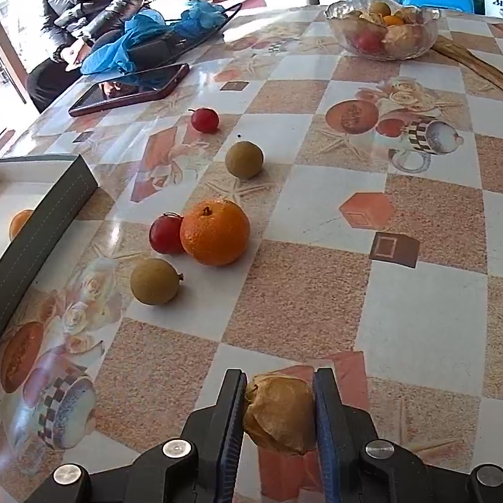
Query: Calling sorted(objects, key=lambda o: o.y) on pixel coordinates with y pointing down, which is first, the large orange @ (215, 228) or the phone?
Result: the phone
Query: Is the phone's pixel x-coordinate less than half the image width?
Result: yes
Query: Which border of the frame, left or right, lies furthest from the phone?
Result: right
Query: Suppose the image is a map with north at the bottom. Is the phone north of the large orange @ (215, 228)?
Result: no
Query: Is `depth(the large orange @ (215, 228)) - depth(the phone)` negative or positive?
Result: negative
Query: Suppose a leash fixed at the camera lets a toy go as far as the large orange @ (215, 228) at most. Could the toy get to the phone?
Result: no
